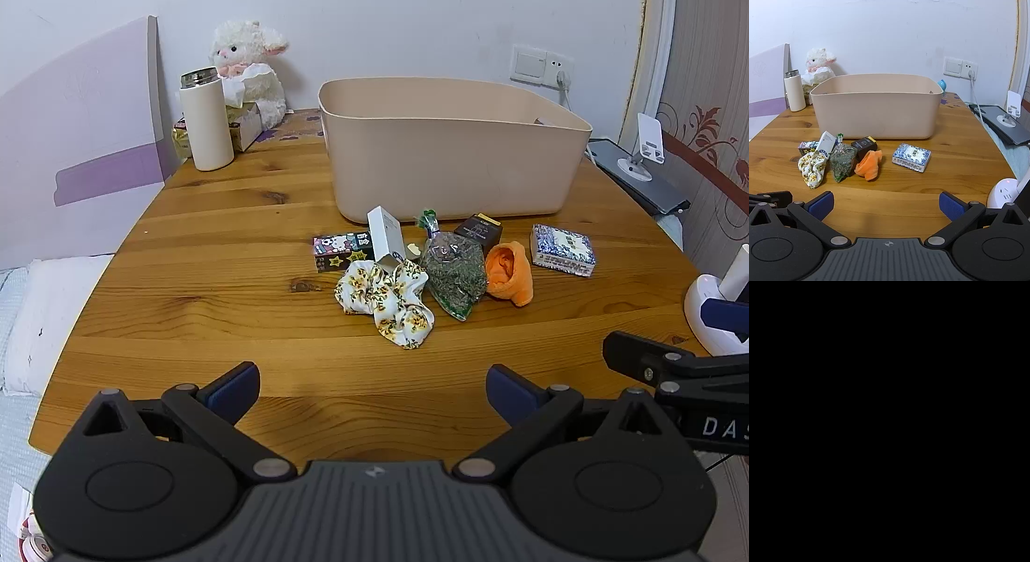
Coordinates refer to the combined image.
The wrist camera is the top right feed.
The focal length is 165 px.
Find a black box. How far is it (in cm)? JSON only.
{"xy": [864, 144], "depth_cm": 32.1}
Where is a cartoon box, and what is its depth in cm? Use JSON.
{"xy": [807, 148], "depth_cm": 32.8}
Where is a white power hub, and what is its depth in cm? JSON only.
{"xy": [1006, 194], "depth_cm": 21.8}
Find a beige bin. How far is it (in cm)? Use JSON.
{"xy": [876, 110], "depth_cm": 32.8}
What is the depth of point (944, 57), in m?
0.646
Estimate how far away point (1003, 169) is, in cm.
31.3
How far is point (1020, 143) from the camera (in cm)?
49.6
